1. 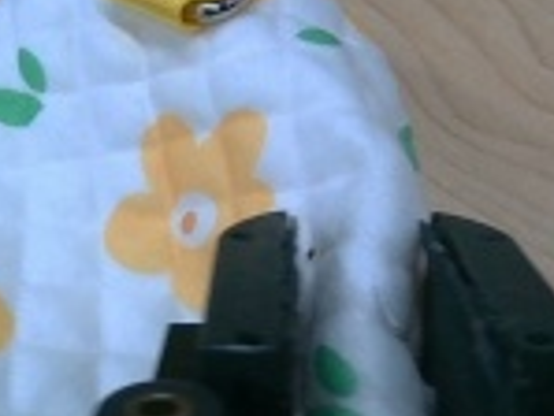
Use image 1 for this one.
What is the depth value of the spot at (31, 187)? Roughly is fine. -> 106 mm
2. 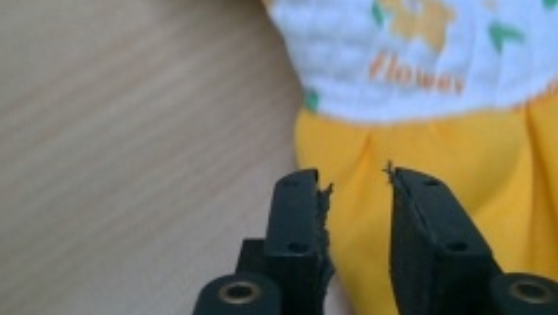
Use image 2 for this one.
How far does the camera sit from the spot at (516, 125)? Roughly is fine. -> 156 mm
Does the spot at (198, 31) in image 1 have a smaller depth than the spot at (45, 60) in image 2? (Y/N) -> Y
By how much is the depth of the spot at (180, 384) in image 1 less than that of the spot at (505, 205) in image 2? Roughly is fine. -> 70 mm
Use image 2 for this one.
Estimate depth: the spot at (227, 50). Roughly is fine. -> 197 mm
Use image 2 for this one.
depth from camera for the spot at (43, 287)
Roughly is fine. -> 153 mm
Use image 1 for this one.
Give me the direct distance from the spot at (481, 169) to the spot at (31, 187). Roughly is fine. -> 102 mm
